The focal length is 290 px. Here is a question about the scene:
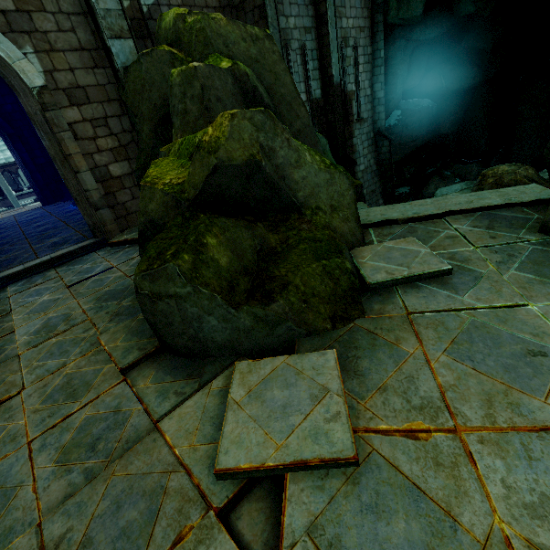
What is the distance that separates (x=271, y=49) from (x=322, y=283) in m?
6.33

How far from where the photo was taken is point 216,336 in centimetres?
318

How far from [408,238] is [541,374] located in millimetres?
2404

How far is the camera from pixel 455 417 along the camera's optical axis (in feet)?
6.90

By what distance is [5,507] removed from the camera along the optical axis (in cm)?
233

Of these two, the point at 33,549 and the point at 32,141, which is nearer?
the point at 33,549

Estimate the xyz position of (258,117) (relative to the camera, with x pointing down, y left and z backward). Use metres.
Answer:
(-2.08, 0.22, -3.87)

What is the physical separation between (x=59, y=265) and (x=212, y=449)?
275 inches

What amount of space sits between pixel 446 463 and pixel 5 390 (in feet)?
15.2

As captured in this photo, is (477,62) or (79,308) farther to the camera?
(477,62)

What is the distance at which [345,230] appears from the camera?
436cm

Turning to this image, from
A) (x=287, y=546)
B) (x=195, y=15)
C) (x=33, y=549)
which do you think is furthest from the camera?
(x=195, y=15)

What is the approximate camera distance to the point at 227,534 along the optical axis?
187 cm

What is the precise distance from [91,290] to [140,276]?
10.1ft

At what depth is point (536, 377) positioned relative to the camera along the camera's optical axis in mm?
2243

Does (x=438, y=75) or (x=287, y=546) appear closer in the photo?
(x=287, y=546)

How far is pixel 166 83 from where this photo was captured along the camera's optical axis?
6.51 m

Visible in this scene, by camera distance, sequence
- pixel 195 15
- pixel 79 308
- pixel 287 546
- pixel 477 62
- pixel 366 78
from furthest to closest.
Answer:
pixel 477 62
pixel 366 78
pixel 195 15
pixel 79 308
pixel 287 546

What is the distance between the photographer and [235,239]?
3.55 m

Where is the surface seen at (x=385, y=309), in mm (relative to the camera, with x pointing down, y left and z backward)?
(391, -1253, -3289)

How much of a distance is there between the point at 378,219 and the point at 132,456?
16.0 feet

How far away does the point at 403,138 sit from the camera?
18.9m

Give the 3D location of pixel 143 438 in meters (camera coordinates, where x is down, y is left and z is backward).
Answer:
(1.44, 1.14, -2.58)
